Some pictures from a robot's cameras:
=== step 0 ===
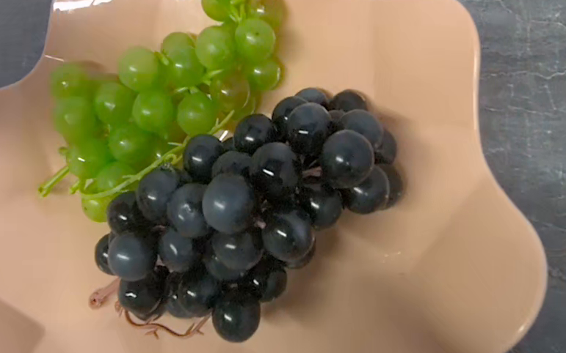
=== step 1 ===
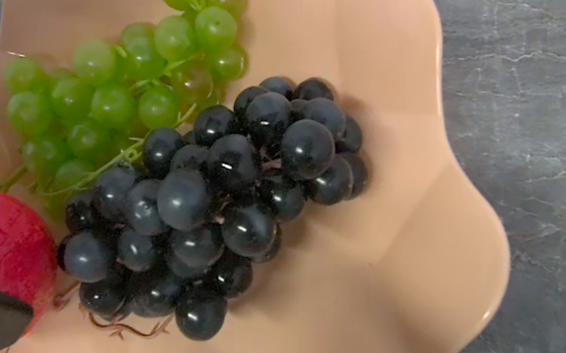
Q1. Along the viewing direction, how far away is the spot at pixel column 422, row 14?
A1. 18.4 cm

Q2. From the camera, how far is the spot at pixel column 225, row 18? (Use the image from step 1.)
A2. 20.9 cm

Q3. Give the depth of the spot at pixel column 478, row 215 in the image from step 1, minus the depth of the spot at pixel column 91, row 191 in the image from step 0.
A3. -5.9 cm

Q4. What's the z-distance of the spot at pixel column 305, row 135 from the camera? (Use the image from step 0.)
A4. 18.3 cm

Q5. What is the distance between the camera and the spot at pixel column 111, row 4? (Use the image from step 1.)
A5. 24.0 cm

